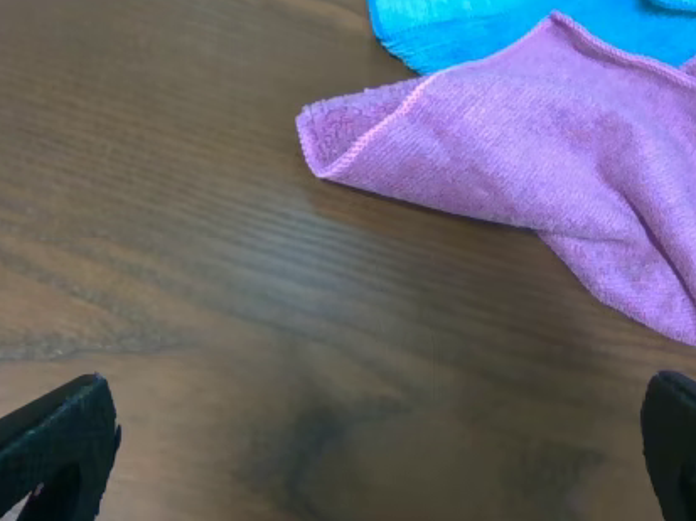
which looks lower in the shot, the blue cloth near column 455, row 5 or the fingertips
The fingertips.
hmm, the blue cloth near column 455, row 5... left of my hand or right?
Right.
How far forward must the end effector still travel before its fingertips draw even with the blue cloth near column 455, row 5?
26.5 centimetres.
